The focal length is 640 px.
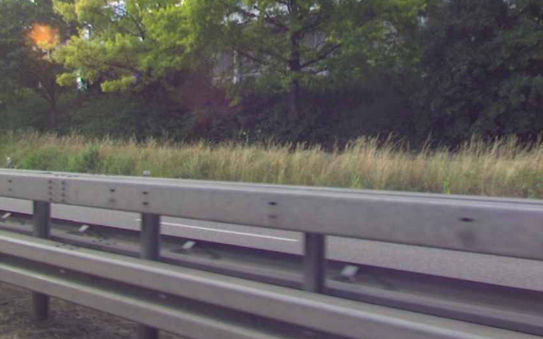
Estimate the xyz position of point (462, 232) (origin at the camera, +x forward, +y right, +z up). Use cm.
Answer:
(1136, 335, -106)

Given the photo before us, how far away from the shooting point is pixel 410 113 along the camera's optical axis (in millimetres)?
26825

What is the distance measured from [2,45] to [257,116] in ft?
66.2

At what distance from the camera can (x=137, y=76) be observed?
35646 mm

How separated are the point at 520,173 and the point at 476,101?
24.4 feet

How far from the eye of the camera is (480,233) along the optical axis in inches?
444

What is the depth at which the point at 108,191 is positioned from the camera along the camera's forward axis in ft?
68.0

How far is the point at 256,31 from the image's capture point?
92.8ft

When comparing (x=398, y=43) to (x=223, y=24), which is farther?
(x=223, y=24)

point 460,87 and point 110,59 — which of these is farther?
point 110,59

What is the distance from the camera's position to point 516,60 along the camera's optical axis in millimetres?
21858

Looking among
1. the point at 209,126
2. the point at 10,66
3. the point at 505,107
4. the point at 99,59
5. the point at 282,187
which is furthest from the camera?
the point at 10,66

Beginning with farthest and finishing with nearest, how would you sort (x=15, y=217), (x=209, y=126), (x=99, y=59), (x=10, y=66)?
(x=10, y=66) > (x=99, y=59) > (x=209, y=126) > (x=15, y=217)

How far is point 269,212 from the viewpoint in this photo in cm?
1468

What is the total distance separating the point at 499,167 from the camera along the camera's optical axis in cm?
1662

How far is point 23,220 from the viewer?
11968mm

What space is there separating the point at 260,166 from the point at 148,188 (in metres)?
3.75

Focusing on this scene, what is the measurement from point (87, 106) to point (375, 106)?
20005 mm

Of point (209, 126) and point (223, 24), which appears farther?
point (209, 126)

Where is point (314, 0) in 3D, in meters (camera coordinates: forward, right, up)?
(22.87, 1.55, 5.92)

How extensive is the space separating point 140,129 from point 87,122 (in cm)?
575

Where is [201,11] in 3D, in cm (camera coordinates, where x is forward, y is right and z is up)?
(2552, -279, 616)

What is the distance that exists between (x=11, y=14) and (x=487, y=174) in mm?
34164
